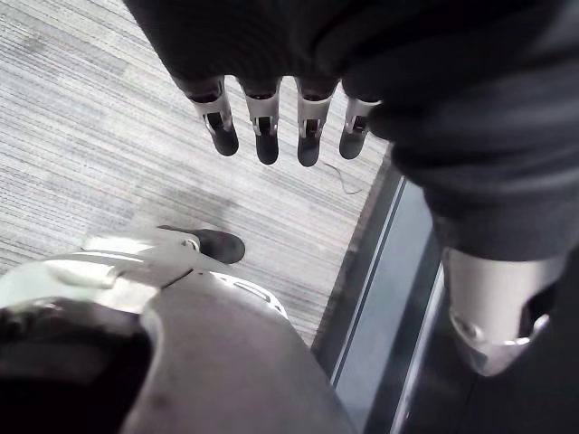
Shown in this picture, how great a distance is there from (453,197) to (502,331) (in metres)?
0.047

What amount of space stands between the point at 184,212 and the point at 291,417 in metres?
0.505

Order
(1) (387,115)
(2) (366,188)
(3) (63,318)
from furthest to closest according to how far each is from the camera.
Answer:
(2) (366,188) → (3) (63,318) → (1) (387,115)

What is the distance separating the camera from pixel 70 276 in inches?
4.93

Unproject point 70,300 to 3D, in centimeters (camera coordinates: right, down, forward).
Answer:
(-9.1, 3.0, 10.9)

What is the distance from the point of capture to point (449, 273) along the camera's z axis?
3.34 inches

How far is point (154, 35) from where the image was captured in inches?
3.07

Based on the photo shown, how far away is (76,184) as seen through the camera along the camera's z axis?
48.9 cm

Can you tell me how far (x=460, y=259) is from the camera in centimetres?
7.7

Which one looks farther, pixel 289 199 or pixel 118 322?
pixel 289 199

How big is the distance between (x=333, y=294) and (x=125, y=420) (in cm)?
56.6

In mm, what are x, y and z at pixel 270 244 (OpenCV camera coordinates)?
(-59, 42, 579)

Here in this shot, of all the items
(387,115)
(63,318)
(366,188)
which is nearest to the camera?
(387,115)

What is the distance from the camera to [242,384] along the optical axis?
0.092 metres

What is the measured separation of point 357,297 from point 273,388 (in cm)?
49.9

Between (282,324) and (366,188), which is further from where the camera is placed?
(366,188)

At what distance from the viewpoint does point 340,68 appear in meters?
0.065

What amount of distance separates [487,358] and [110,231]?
0.581 meters

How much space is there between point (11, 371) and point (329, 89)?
0.147m

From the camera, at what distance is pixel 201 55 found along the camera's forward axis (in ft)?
0.273

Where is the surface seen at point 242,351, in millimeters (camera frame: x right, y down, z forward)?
(-21, 48, 105)

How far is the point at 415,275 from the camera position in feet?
1.806

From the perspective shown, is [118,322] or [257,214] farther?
[257,214]
